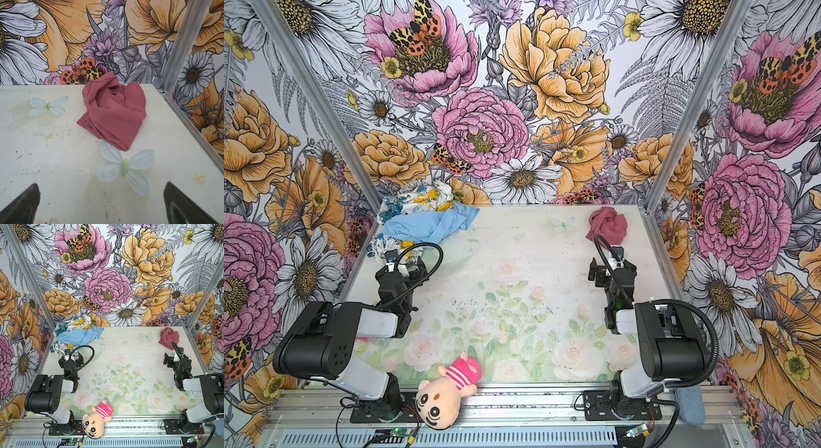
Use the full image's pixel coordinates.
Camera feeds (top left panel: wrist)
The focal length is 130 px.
does the gripper's pointing line pass within 1 cm of the cloth at pixel (112, 114)
Answer: nope
Tell me whether the jaws would still fall short of the cloth at pixel (112, 114) once pushed 5.5 cm along their axis.
Answer: yep
